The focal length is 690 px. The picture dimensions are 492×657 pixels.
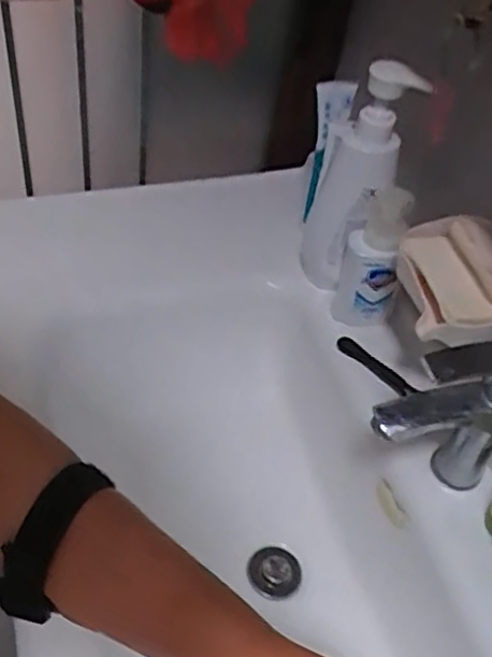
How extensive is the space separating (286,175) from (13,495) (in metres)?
0.688

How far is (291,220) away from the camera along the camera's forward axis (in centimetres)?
85.8

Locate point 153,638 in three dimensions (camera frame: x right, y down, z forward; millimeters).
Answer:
(-45, 151, 316)

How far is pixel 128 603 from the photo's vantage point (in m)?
0.320

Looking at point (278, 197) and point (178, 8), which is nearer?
point (178, 8)

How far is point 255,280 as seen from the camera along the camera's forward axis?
860 mm

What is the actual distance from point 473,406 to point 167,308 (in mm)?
451

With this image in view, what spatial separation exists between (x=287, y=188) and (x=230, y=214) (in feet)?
0.279

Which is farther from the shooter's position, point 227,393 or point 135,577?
point 227,393

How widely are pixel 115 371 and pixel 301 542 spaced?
0.332 meters

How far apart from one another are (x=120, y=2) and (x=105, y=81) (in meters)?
0.087

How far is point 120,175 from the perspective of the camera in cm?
89.6

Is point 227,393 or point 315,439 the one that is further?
point 227,393

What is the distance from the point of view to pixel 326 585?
701mm

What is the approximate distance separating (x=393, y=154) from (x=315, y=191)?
0.395 ft

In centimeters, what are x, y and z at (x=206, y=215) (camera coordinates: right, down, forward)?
(-5.4, -14.7, 94.0)

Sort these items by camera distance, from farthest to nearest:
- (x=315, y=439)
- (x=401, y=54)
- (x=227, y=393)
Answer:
1. (x=227, y=393)
2. (x=315, y=439)
3. (x=401, y=54)

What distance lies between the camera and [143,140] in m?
0.883

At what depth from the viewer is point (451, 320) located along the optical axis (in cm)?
60.4

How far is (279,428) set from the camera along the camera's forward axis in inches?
31.67

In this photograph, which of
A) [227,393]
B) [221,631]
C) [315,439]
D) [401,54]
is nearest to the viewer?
[221,631]

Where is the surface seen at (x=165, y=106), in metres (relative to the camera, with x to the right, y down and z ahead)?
(-0.098, -0.261, 0.855)

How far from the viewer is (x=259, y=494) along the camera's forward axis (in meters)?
0.788
